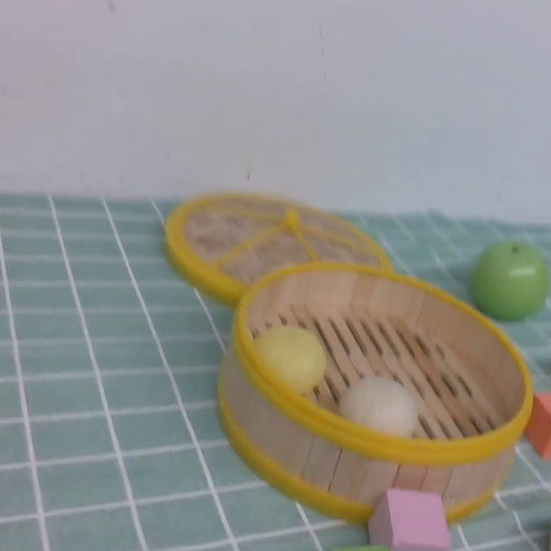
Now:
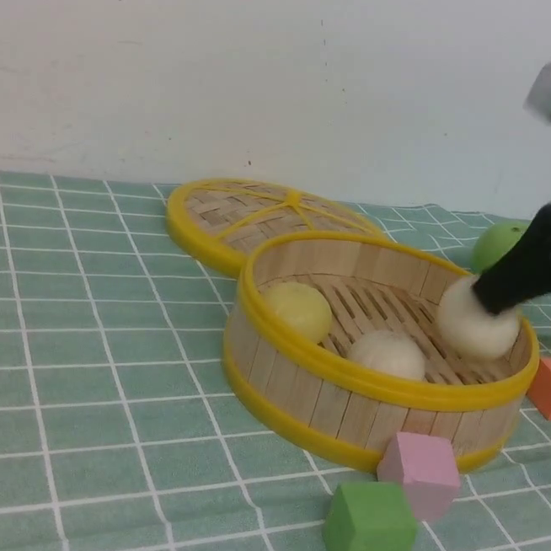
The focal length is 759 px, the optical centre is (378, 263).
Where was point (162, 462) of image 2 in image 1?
[155, 521]
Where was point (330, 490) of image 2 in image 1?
[321, 549]
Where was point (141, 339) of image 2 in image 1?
[137, 381]
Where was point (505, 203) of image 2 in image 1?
[507, 209]
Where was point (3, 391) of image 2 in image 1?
[0, 447]
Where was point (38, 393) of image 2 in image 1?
[34, 448]
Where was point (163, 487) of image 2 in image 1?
[156, 548]
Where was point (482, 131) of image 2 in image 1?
[485, 141]
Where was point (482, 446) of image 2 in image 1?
[474, 495]
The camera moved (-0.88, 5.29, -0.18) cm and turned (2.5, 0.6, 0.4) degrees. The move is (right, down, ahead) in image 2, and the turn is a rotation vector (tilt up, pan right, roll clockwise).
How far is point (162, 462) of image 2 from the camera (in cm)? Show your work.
Match in image 1: (155, 521)
Lens distortion: small
With the camera's turn undone = (155, 521) rotated by (-2.5, -0.6, -0.4) degrees = (145, 561)
Shift in y = 561 - 462 = 99 px
Pixels from centre = 561 - 263 = 298 px
Depth = (focal length * move down - pixels from centre * move ahead) / shift = (759 * 5.29 - 298 * (-0.18)) / 99 = (4015.11 - (-53.64)) / 99 = 4068.75 / 99 = 41.1 cm
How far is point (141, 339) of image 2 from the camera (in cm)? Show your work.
Match in image 1: (137, 381)
Lens distortion: small
With the camera's turn undone = (137, 381) rotated by (-2.5, -0.6, -0.4) degrees = (127, 417)
Shift in y = 417 - 339 = 78 px
Pixels from centre = 417 - 263 = 154 px
Depth = (focal length * move down - pixels from centre * move ahead) / shift = (759 * 5.29 - 154 * (-0.18)) / 78 = (4015.11 - (-27.72)) / 78 = 4042.83 / 78 = 51.8 cm
